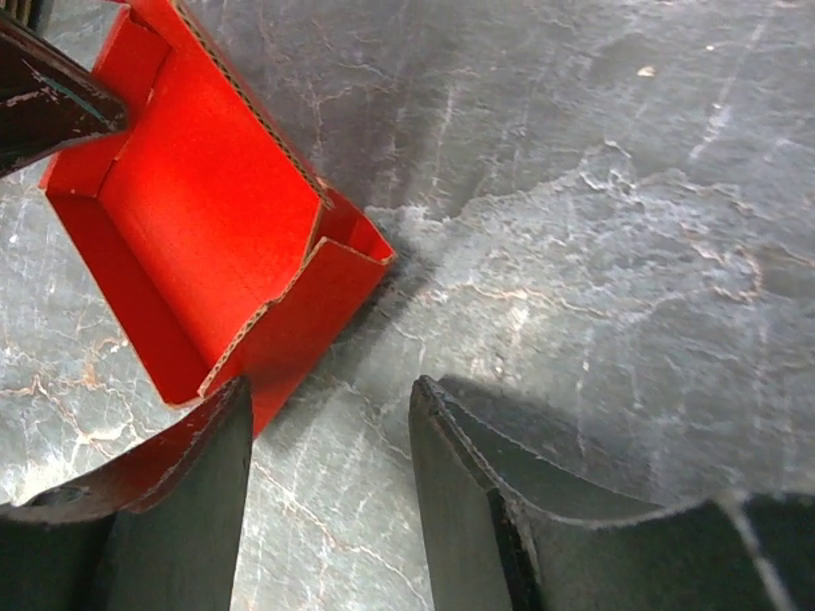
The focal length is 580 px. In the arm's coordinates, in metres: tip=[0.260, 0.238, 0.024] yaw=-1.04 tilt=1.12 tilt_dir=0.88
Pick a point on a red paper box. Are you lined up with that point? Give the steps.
Red paper box: at (238, 260)
Spot straight below the gripper: (367, 387)
Error right in the image ≈ -0.051 m
Error up in the image ≈ 0.043 m
Image right, in the arm's axes = (cos(yaw), sin(yaw)) = (cos(-1.04), sin(-1.04)) = (0.506, -0.862)
Image up, in the arm's axes = (-sin(yaw), cos(yaw)) = (0.862, 0.506)
Move = error right × image right + error up × image up = -0.051 × (0.506, -0.862) + 0.043 × (0.862, 0.506) = (0.011, 0.066) m
Goal = tip + move = (0.260, 0.238) + (0.011, 0.066) = (0.271, 0.304) m
Length of the move = √(0.011² + 0.066²) = 0.067 m
Lined up (within 0.02 m)? 0.067 ≥ 0.02, so no
